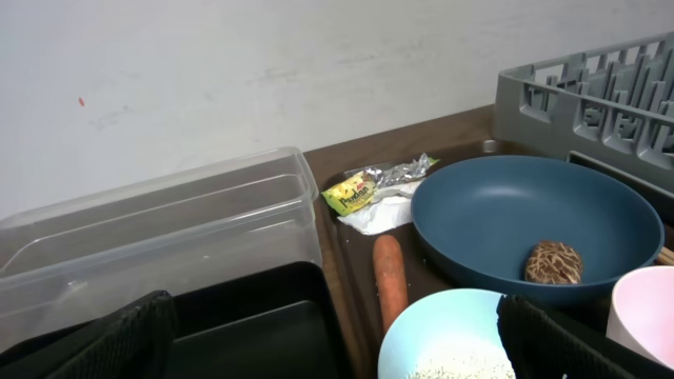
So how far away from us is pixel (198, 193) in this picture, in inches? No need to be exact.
16
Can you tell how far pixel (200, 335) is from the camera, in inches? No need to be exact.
12
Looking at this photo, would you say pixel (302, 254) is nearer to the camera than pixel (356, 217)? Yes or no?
Yes.
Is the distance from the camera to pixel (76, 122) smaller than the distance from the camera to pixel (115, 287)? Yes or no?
No.
